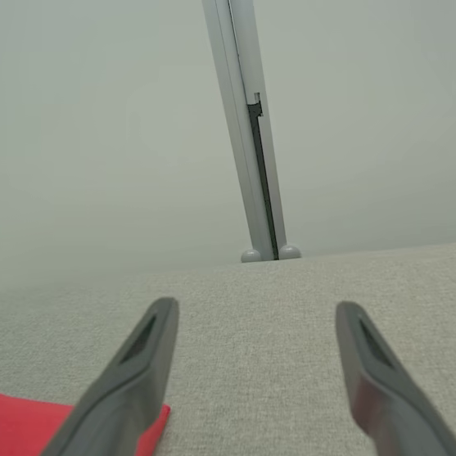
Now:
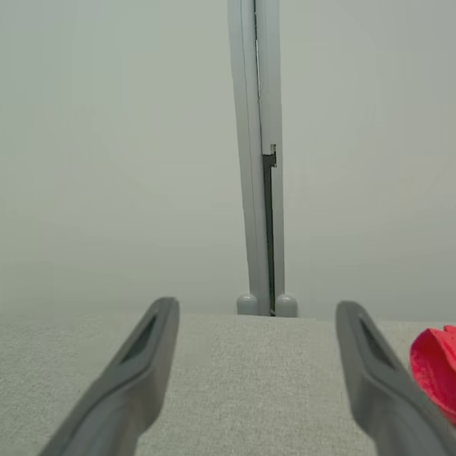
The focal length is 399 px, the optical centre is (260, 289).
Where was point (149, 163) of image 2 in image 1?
[135, 128]
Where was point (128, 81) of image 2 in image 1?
[102, 46]
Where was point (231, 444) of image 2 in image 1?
[246, 366]
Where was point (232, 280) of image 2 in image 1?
[232, 236]
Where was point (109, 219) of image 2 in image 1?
[104, 192]
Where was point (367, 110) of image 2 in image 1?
[347, 42]
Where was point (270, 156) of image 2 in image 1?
[255, 106]
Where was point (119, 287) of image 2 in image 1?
[124, 259]
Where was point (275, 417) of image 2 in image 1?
[286, 339]
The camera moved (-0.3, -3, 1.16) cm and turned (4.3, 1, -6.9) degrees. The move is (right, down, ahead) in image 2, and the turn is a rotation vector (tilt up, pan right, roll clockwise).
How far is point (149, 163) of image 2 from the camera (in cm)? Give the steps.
Same point in image 1: (135, 128)
Lens distortion: small
With the camera's turn undone = (135, 128) rotated by (-4.3, -1, 6.9) degrees = (149, 147)
Shift in y = 147 - 163 = -16 px
Pixels from centre = 147 - 289 = -142 px
Depth = (focal length · move down - pixels from centre · move ahead) / shift = (399 · (-3) - (-142) · 1.16) / (-16) = (-1197 - (-164.72)) / (-16) = -1032.28 / (-16) = 64.5 cm
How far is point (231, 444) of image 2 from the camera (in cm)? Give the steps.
Same point in image 1: (246, 366)
Lens distortion: small
With the camera's turn undone = (246, 366) rotated by (-4.3, -1, 6.9) degrees = (228, 395)
Shift in y = 395 - 444 = -49 px
Pixels from centre = 395 - 289 = 106 px
Depth = (focal length · move down - pixels from centre · move ahead) / shift = (399 · (-3) - 106 · 1.16) / (-49) = (-1197 - 122.96) / (-49) = -1319.96 / (-49) = 26.9 cm
